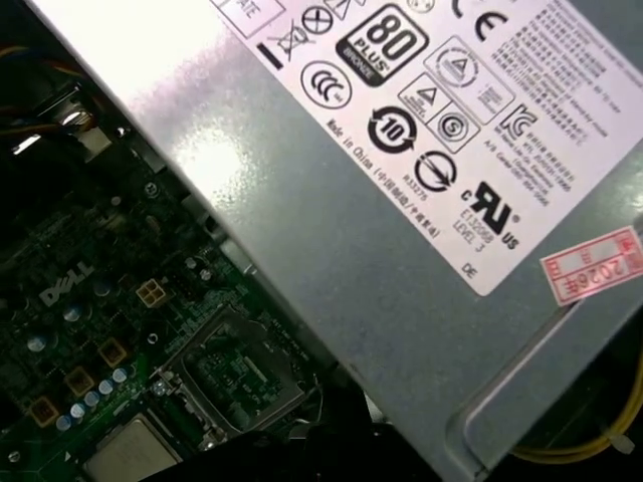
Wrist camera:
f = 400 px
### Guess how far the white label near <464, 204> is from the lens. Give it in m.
0.054 m

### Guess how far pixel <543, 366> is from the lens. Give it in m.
0.052 m

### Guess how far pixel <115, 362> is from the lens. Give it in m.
0.173 m

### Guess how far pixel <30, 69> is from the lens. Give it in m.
0.136 m

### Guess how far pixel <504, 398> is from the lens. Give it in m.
0.051 m

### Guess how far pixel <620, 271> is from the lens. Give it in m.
0.054 m

